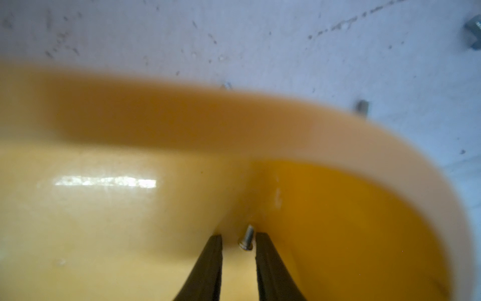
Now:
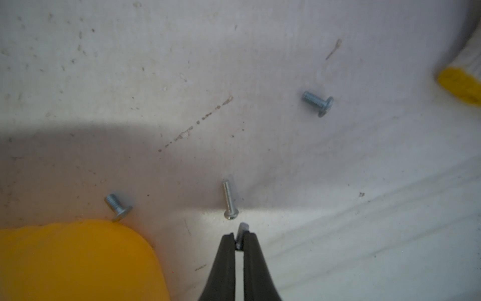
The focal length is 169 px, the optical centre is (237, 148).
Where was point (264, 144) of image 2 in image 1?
[413, 67]
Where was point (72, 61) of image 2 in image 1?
out of view
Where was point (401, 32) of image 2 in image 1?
out of view
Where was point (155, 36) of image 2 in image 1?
out of view
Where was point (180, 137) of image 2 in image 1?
[339, 27]
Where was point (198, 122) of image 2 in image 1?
[364, 14]
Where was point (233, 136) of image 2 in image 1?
[390, 47]
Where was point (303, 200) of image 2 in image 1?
[418, 145]
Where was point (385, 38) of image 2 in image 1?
out of view
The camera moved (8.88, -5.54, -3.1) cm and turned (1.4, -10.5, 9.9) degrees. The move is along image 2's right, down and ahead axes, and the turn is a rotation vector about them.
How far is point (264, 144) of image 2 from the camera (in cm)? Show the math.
Same point in image 1: (413, 67)
Lens distortion: small, but non-square pixels can throw off triangulation
Depth ≈ 10.8 cm
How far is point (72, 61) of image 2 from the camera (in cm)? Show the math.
Same point in image 1: out of view, so can't triangulate
Depth ≈ 9.3 cm
